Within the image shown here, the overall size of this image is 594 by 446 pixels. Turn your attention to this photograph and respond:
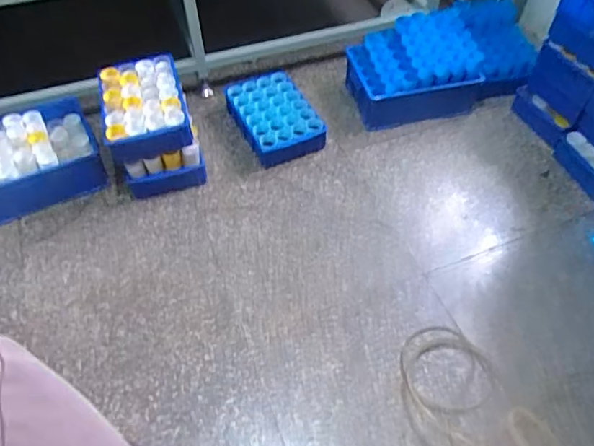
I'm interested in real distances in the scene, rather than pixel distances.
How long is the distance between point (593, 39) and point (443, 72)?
47.3cm

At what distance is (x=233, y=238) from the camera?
163.4cm

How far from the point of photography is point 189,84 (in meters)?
2.02

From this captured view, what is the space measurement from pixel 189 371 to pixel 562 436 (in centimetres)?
96.5

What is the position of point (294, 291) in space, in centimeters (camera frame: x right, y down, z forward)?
(-0.8, 21.1, 156.2)

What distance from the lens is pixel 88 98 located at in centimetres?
184.6

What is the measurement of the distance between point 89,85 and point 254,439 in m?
1.32

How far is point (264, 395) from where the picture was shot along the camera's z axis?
136.2 centimetres

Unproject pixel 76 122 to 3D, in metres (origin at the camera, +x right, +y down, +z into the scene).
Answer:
(-0.793, -0.362, 1.831)

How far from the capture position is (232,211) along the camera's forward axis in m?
1.71

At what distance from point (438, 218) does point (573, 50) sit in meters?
0.71

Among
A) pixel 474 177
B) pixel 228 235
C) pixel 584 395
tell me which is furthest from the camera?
pixel 474 177

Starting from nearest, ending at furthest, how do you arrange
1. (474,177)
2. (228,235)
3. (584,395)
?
1. (584,395)
2. (228,235)
3. (474,177)

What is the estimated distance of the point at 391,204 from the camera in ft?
5.75

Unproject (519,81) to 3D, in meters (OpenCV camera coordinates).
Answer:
(0.862, -0.549, 1.972)

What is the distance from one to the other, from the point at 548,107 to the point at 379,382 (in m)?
1.19

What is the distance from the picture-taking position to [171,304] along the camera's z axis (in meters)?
1.52

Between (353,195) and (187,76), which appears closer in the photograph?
(353,195)

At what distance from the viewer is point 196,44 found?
6.227ft

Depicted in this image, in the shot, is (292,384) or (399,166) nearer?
(292,384)

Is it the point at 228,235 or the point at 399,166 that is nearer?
the point at 228,235

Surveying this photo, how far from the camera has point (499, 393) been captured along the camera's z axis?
133.8 centimetres

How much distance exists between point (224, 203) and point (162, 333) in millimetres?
496
